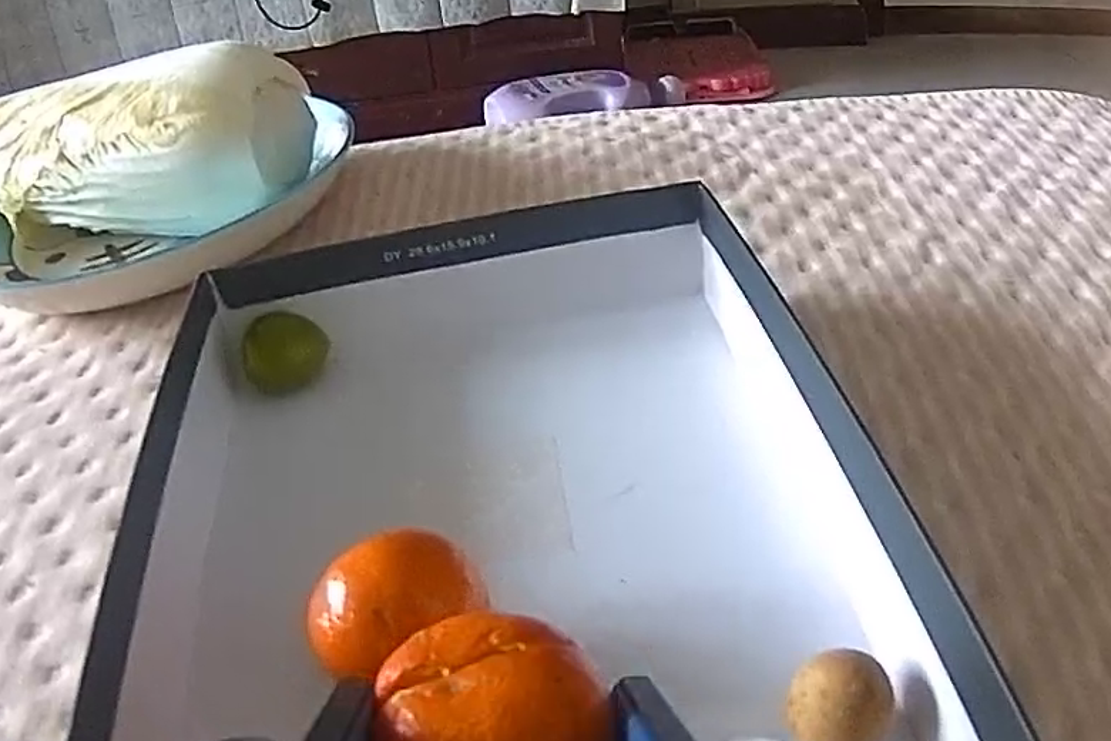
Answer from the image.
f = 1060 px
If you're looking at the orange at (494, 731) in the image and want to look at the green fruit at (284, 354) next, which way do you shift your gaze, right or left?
left
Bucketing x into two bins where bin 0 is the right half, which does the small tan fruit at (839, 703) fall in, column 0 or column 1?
column 0
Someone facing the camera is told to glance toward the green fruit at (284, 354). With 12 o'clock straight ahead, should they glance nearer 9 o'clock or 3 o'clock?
3 o'clock
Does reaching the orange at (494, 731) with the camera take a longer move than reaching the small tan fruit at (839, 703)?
no
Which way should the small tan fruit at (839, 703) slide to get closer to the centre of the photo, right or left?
left
